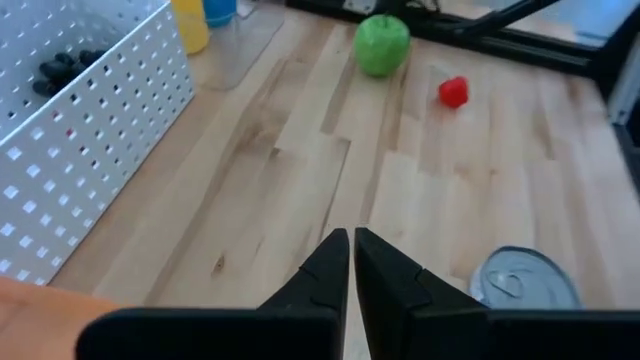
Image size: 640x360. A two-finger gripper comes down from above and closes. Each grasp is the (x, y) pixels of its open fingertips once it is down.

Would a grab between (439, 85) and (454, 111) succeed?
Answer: Yes

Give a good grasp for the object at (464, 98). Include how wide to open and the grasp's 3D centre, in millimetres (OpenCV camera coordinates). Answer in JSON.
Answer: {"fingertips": [[430, 89], [471, 107]], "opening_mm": 63, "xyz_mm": [183, -121, 461]}

